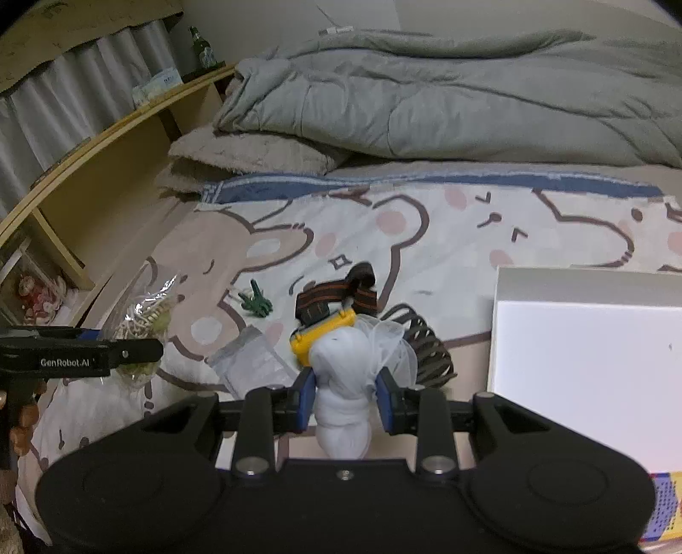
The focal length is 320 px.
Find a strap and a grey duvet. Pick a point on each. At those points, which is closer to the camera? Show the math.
Strap: at (358, 283), depth: about 35.9 cm
Grey duvet: at (569, 96), depth: about 43.5 cm
Depths: 35.9 < 43.5
Closer to the camera: strap
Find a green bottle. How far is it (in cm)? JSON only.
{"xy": [202, 49], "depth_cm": 89.2}
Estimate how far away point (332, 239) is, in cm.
48.3
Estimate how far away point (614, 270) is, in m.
0.242
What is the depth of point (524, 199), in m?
0.395
